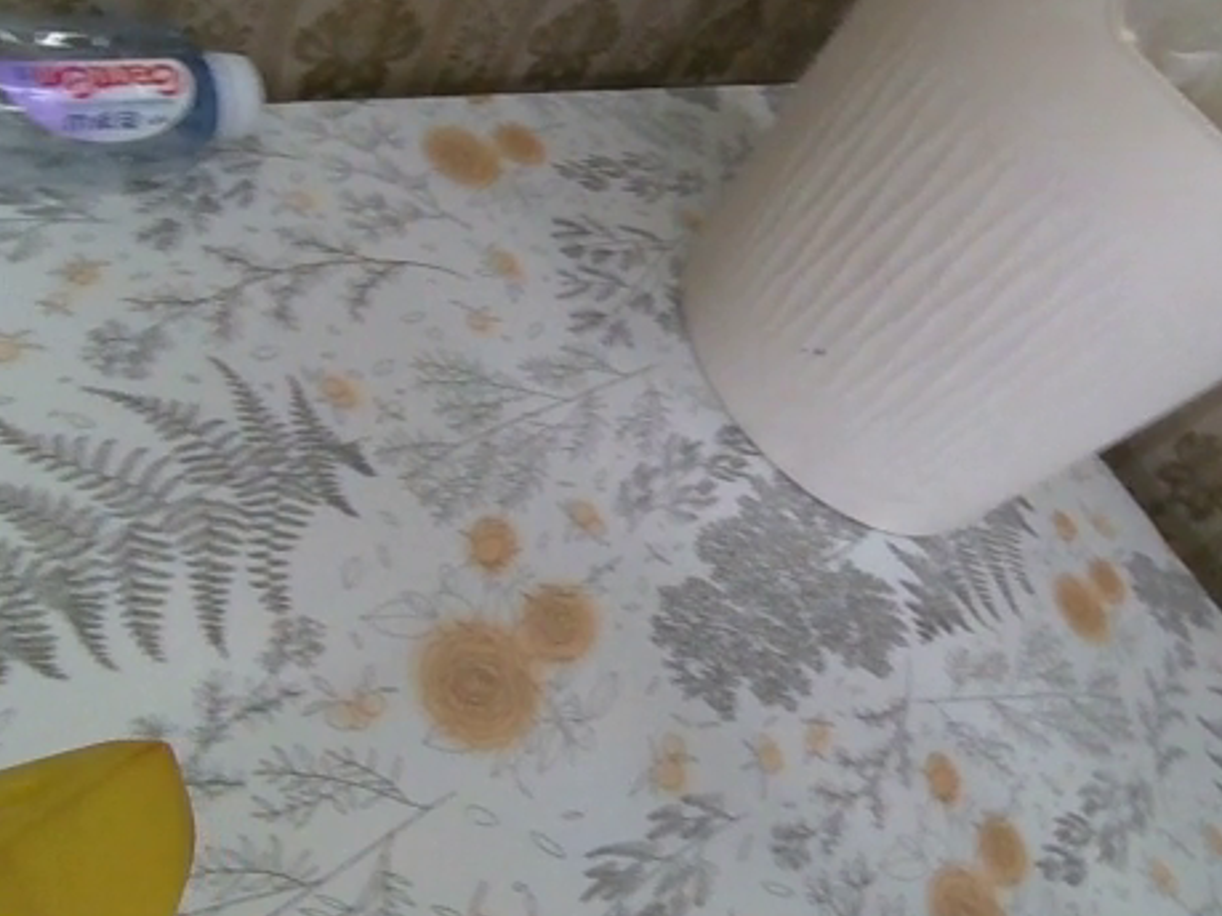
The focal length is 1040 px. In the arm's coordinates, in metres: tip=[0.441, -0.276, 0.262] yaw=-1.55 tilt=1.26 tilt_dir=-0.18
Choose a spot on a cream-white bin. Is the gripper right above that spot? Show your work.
Cream-white bin: at (989, 254)
Going straight down, the gripper lands: below the image
Gap right in the image ≈ 0.178 m
Gap up in the image ≈ 0.268 m
Image right, in the arm's axes = (cos(yaw), sin(yaw)) = (cos(-1.55), sin(-1.55)) = (0.021, -1.000)
Image up, in the arm's axes = (-sin(yaw), cos(yaw)) = (1.000, 0.021)
Move = gap right × image right + gap up × image up = 0.178 × (0.021, -1.000) + 0.268 × (1.000, 0.021) = (0.272, -0.172) m
New position = tip + move = (0.441, -0.276) + (0.272, -0.172) = (0.713, -0.448) m
Distance to move = √(0.272² + (-0.172)²) = 0.322 m
Lined up (within 0.02 m)? 0.322 ≥ 0.02, so no
